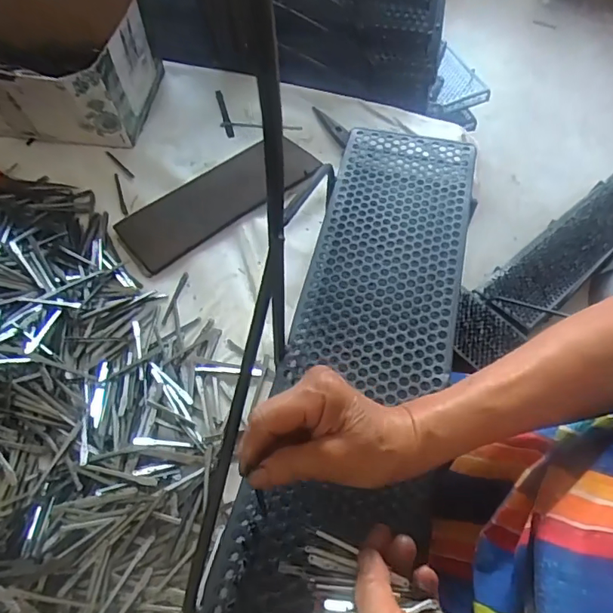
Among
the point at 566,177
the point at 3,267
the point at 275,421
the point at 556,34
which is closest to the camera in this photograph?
the point at 275,421

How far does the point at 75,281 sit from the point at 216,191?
7.62 inches

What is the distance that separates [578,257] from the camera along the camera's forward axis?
1.179 metres

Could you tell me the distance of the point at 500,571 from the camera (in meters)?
0.417

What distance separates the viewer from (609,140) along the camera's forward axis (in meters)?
1.509

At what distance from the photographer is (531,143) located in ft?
4.971

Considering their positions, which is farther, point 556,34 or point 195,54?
point 556,34

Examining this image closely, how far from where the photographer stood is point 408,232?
0.510 m

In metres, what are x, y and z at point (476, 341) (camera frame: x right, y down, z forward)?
(0.355, 0.073, 1.050)

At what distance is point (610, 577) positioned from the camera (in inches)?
10.35

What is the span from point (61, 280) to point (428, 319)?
15.24 inches

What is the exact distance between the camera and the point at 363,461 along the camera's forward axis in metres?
0.309

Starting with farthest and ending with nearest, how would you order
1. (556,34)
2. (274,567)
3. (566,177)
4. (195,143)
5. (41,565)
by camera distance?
1. (556,34)
2. (566,177)
3. (195,143)
4. (41,565)
5. (274,567)

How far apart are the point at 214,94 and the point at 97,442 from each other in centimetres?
51.6

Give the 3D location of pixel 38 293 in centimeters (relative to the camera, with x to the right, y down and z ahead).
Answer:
(-28.1, -1.4, 52.6)

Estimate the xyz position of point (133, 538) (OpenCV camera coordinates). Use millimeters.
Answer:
(-142, 190, 411)

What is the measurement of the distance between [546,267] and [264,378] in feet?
2.975

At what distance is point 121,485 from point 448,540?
30.5cm

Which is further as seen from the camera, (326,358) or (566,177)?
(566,177)

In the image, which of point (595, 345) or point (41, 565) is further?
point (41, 565)

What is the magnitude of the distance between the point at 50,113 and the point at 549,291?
1.013 metres

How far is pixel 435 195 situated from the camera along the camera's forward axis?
1.770 ft

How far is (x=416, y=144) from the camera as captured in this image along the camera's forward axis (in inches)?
23.12
